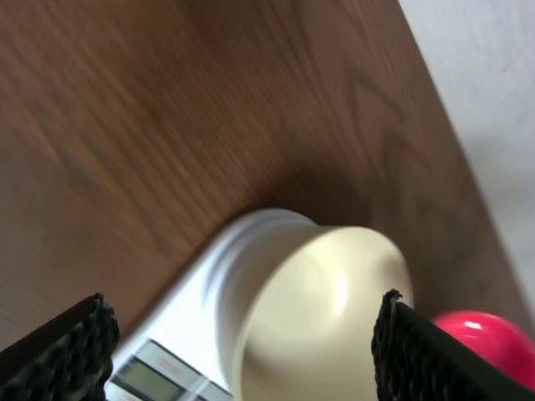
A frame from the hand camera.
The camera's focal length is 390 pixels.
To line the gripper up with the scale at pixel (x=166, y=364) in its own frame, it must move 19 cm down.
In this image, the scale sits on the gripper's left.
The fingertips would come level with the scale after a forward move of 14 cm.
